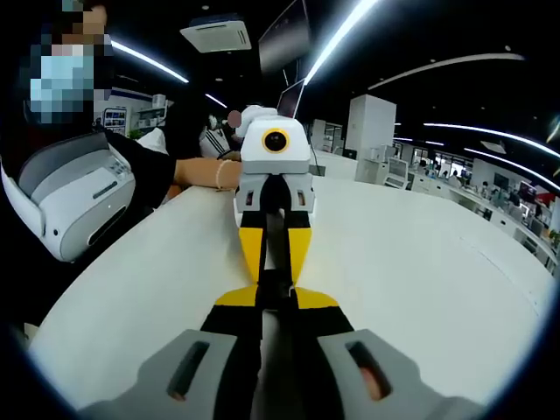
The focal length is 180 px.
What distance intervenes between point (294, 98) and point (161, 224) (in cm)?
80.1

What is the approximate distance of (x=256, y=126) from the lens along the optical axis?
162mm

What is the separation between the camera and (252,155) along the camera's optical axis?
0.17m

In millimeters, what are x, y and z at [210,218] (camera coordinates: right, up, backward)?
(-95, -13, -243)

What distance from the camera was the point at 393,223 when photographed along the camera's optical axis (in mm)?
280

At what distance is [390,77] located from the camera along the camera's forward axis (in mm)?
2707

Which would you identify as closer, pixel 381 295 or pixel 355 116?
pixel 381 295

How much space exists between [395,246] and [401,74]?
4.18 meters

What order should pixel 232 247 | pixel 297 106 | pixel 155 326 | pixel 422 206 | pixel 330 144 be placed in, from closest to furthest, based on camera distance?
pixel 155 326 < pixel 232 247 < pixel 422 206 < pixel 297 106 < pixel 330 144

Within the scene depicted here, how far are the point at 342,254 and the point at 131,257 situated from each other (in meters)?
0.23

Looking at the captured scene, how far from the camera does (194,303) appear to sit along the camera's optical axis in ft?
0.37

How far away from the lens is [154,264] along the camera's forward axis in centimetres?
14.2

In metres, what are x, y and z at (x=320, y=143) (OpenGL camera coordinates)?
(1.299, 2.062, -5.499)

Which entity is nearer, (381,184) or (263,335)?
(263,335)

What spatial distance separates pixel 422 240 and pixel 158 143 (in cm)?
91.1

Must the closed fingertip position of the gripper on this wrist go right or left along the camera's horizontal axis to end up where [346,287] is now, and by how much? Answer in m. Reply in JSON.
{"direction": "right", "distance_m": 0.045}

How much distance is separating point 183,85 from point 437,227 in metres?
5.97

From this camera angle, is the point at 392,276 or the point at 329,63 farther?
the point at 329,63

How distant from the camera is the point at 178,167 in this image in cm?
37.1

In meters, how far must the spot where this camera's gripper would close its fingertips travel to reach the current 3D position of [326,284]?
0.03

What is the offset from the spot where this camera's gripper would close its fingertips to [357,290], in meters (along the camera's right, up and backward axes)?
(0.054, -0.013, -0.007)

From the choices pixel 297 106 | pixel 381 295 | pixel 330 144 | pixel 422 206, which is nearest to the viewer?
pixel 381 295

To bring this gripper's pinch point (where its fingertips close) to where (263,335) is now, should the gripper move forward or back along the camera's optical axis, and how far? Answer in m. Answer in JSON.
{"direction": "back", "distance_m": 0.034}

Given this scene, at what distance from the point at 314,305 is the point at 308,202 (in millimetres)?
105

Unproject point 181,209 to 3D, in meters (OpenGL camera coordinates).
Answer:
(-0.151, -0.001, -0.257)

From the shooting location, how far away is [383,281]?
0.14 metres

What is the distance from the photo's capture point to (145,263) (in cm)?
14.0
